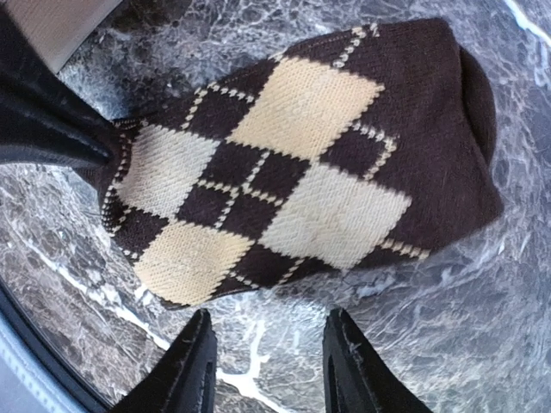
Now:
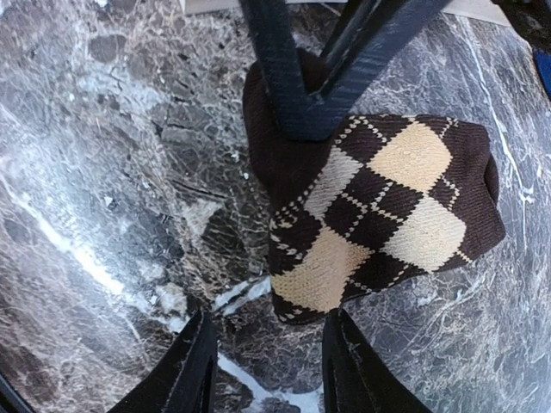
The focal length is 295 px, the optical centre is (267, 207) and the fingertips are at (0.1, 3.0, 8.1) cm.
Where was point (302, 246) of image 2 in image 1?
[138, 246]
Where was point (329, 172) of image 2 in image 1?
[179, 163]
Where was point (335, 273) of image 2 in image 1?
[188, 268]
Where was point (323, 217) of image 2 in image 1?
[175, 212]
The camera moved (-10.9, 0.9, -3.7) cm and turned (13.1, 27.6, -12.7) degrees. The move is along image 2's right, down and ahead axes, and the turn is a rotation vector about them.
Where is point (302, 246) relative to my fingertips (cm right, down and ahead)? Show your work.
In image 1: (138, 246)
Lens distortion: small
With the camera's turn undone = (138, 246) rotated by (-13.1, -27.6, 12.7) degrees = (-139, 288)
Shift in x = -139 − 302 = -441 px
Pixels from centre = -139 − 267 = -406 px
Depth = (focal length × move right − pixels from centre × move ahead) ÷ shift = (295 × (-10.9) − (-406) × (-3.7)) ÷ (-441) = (-3215.5 − 1502.2) ÷ (-441) = -4717.7 ÷ (-441) = 10.7 cm
Right of the camera = (x − centre x) × depth ÷ focal length = (302 − 267) × 10.7 ÷ 295 = 1.3 cm
Down from the camera = (y − centre y) × depth ÷ focal length = (246 − 207) × 10.7 ÷ 295 = 1.4 cm
Offset = (right, down, depth) − fingertips = (1.3, 1.4, 10.7) − (0.1, 3.0, 8.1) = (1.2, -1.6, 2.6) cm
Would closing now pinch that exact spot? no
